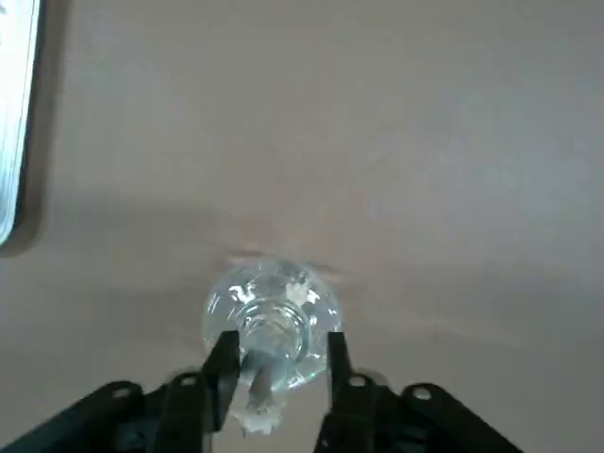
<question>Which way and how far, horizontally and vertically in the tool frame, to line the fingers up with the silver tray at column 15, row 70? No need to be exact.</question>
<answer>Left by 7 inches and up by 6 inches</answer>
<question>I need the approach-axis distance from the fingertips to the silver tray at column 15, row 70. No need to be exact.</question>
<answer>3 inches</answer>
